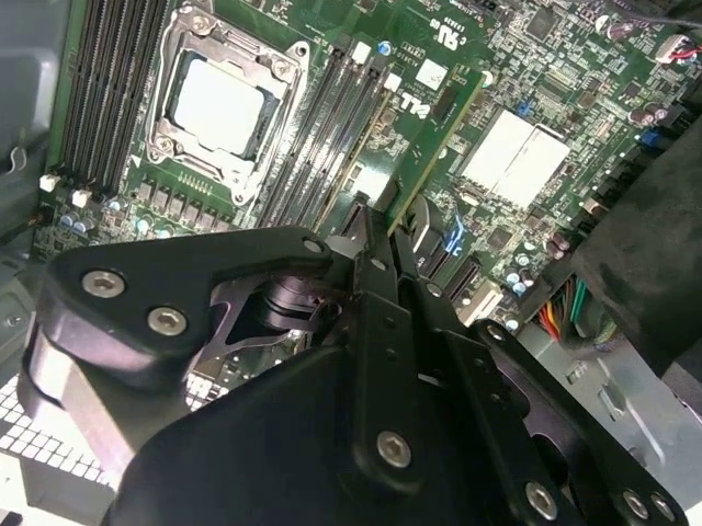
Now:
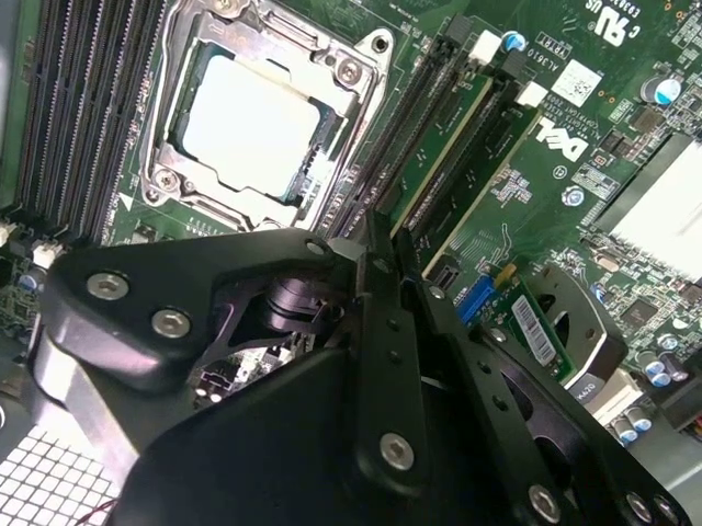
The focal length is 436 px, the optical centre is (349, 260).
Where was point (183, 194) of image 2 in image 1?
[175, 154]
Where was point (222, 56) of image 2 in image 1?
[198, 59]
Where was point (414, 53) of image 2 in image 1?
[323, 56]
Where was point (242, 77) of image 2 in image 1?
[212, 73]
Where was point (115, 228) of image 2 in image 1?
[128, 181]
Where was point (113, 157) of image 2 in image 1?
[127, 129]
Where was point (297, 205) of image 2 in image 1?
[253, 160]
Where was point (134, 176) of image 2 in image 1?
[141, 143]
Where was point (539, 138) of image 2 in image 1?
[412, 111]
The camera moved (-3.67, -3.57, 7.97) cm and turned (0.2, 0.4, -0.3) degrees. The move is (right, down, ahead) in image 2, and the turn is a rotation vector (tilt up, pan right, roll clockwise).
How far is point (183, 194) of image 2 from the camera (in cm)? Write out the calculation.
Match in image 1: (175, 154)
Lens distortion: small
With the camera's turn undone = (175, 154) rotated by (-0.2, -0.4, 0.3) degrees = (172, 154)
Parallax in y = 154 − 194 = -40 px
Pixels from centre = 154 − 260 = -106 px
Depth = (focal length × move down − pixels from centre × move ahead) ÷ parallax = (436 × (-3.57) − (-106) × 7.97) ÷ (-40) = (-1556.52 − (-844.82)) ÷ (-40) = -711.7 ÷ (-40) = 17.8 cm
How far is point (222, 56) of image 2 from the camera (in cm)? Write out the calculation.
Match in image 1: (198, 59)
Lens distortion: small
With the camera's turn undone = (198, 59) rotated by (-0.2, -0.4, 0.3) degrees = (196, 60)
Parallax in x = 196 − 222 = -26 px
Pixels from centre = 196 − 349 = -153 px
Depth = (focal length × move right − pixels from centre × move ahead) ÷ parallax = (436 × (-3.67) − (-153) × 7.97) ÷ (-26) = (-1600.12 − (-1219.41)) ÷ (-26) = -380.71 ÷ (-26) = 14.6 cm
